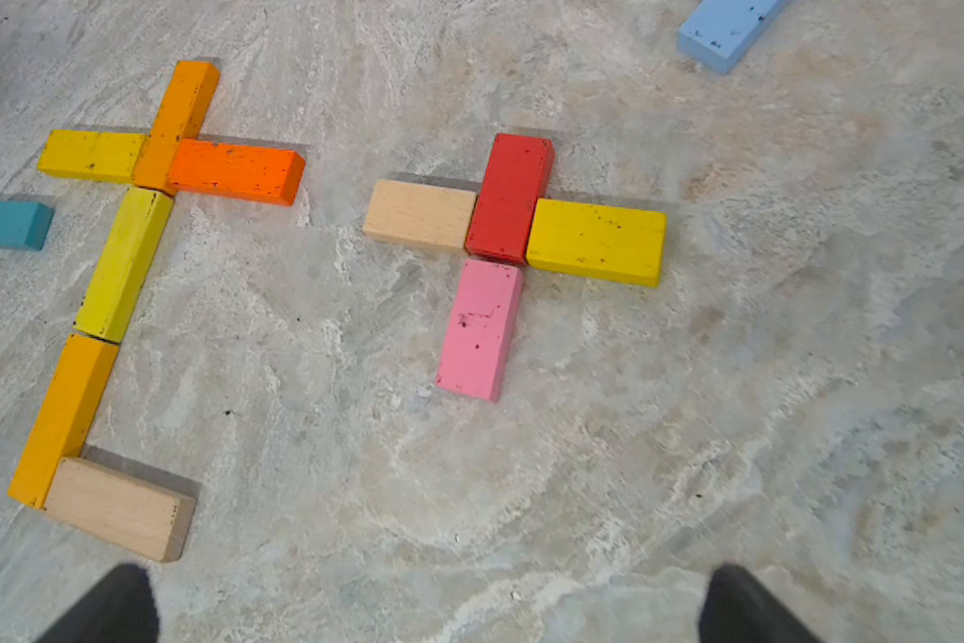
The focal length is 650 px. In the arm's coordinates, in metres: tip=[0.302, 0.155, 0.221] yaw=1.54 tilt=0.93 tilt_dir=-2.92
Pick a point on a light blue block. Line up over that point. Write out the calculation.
Light blue block: at (741, 4)
Spot straight below the gripper: (599, 568)
Error right in the picture: about 0.096 m
Error up in the picture: about 0.237 m
Picture right, in the arm's axes = (cos(yaw), sin(yaw)) = (cos(1.54), sin(1.54)) = (0.031, 1.000)
Picture up, in the arm's axes = (-sin(yaw), cos(yaw)) = (-1.000, 0.031)
Move = error right * picture right + error up * picture up = 0.096 * (0.031, 1.000) + 0.237 * (-1.000, 0.031) = (-0.234, 0.103) m
Target = tip + move = (0.302, 0.155) + (-0.234, 0.103) = (0.068, 0.258) m
Length of the move = sqrt((-0.234)^2 + 0.103^2) = 0.256 m
Lined up already (within 0.02 m)? 0.256 >= 0.02, so no
